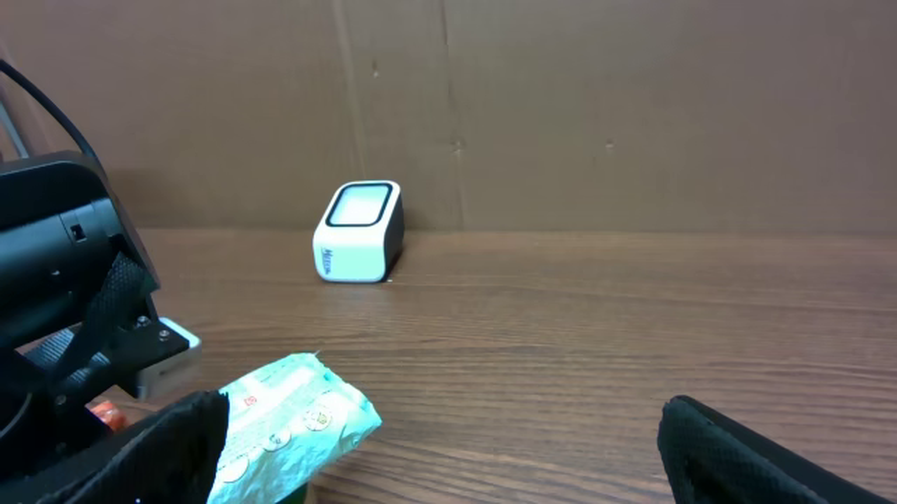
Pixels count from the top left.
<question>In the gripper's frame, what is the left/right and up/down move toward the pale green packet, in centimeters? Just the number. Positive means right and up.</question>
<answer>[-6.7, -9.0]</answer>
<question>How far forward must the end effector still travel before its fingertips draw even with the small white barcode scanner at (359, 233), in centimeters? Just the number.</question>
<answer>41.0</answer>
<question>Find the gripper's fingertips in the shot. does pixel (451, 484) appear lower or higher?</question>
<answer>lower</answer>
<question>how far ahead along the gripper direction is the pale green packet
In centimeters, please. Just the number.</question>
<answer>9.0</answer>
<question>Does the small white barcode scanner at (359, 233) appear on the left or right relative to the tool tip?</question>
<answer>left</answer>
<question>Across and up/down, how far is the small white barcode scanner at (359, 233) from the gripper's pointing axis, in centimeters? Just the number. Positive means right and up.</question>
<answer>[-10.0, -12.8]</answer>
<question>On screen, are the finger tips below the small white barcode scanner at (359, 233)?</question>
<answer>yes</answer>
